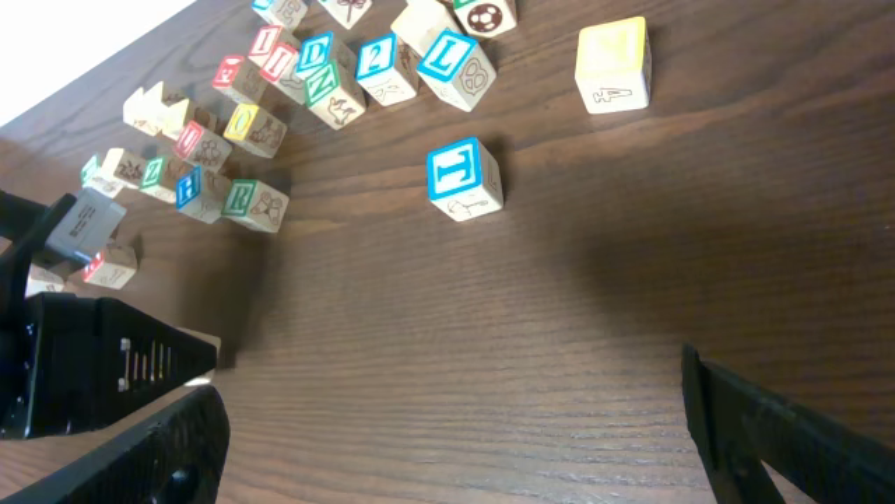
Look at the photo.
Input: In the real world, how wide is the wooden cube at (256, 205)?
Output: Looks like 1.5 in.
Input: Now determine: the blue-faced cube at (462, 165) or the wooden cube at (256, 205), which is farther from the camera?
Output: That's the wooden cube.
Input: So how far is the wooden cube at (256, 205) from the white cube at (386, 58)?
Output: ~5.3 in
